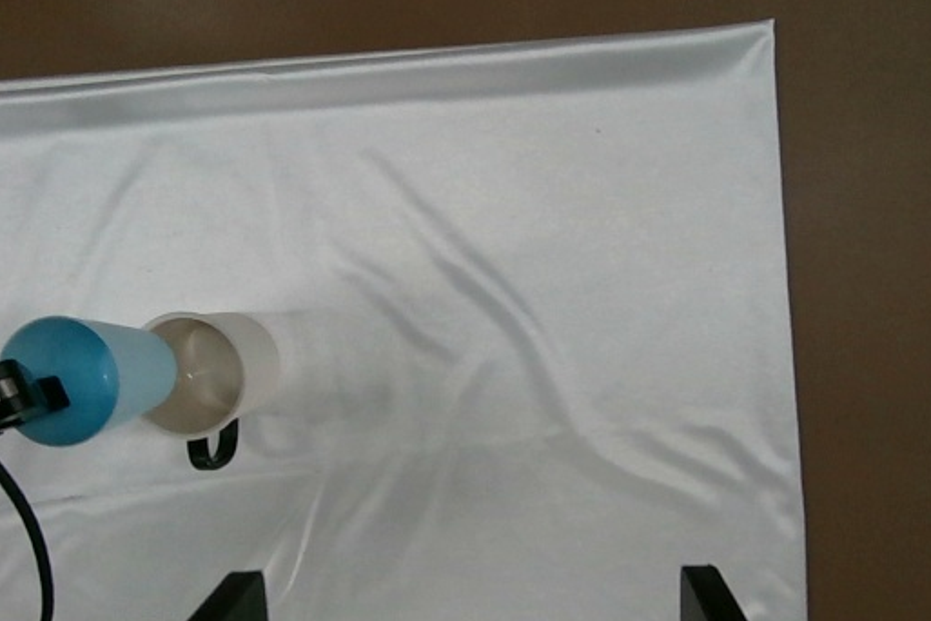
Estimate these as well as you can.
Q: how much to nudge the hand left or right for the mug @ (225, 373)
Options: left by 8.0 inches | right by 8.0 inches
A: left by 8.0 inches
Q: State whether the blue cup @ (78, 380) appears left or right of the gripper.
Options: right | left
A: left
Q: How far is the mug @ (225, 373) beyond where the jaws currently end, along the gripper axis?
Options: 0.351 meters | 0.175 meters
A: 0.351 meters
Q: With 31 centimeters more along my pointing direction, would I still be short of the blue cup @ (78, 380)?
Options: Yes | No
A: No
